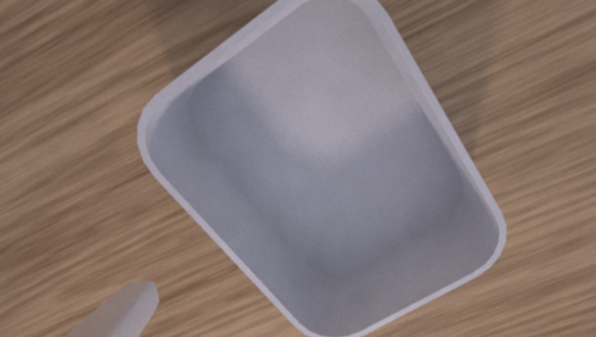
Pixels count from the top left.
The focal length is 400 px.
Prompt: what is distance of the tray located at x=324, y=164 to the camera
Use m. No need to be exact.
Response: 0.16 m.

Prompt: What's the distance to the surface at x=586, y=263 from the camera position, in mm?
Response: 173 mm.

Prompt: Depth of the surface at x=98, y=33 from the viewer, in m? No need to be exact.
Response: 0.15 m.

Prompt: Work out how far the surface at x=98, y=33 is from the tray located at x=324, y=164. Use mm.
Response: 95 mm.

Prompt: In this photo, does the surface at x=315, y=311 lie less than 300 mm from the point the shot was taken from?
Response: Yes.

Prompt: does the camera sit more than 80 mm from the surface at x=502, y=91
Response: Yes.

